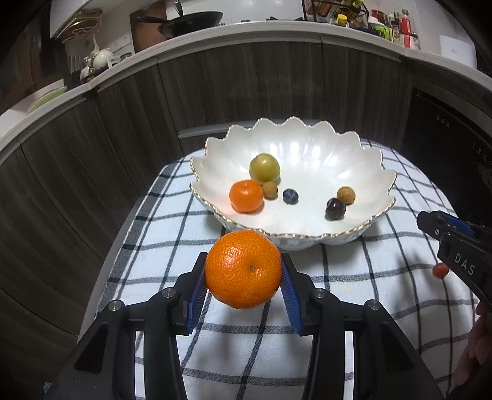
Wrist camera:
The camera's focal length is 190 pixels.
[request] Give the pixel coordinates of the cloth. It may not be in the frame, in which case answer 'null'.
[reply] (x=215, y=354)
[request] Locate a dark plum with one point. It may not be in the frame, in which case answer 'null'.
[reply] (x=335, y=208)
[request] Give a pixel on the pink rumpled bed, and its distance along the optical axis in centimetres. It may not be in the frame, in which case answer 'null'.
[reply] null
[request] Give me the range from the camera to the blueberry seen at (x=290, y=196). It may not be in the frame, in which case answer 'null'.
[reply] roughly 25.0 cm
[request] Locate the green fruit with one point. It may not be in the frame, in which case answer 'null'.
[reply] (x=264, y=168)
